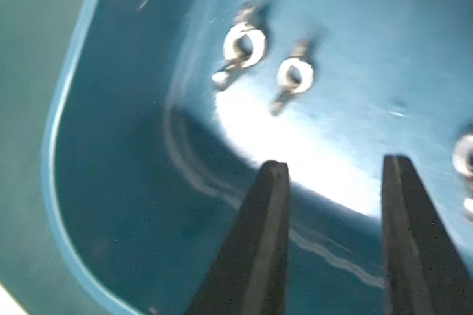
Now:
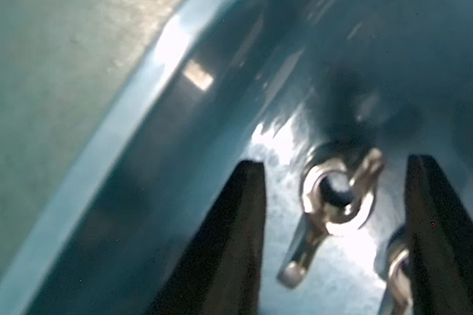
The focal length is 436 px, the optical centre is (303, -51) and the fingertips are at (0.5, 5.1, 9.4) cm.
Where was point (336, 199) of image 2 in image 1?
[246, 51]
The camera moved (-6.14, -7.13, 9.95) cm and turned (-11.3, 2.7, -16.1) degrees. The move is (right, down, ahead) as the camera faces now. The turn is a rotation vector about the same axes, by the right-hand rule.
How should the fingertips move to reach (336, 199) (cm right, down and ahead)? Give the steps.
Match in image 1: (246, 51)
Lens distortion: small
Without the rotation = (246, 51) rotated by (11.3, -2.7, 16.1) degrees = (213, -57)
Shift in y = -57 - 199 = -256 px
Pixels from centre = -57 - (-51) = -6 px
Depth = (focal length * move down - pixels from centre * move ahead) / shift = (436 * (-7.13) - (-6) * 9.95) / (-256) = (-3108.68 - (-59.7)) / (-256) = -3048.98 / (-256) = 11.9 cm
Right of the camera: about 0.9 cm
Down from the camera: about 6.4 cm
From the fingertips = (right, down, depth) - fingertips = (0.9, 6.4, 11.9) - (0.5, 5.1, 9.4) = (0.4, 1.3, 2.5) cm
Would the fingertips close on that exact spot? no
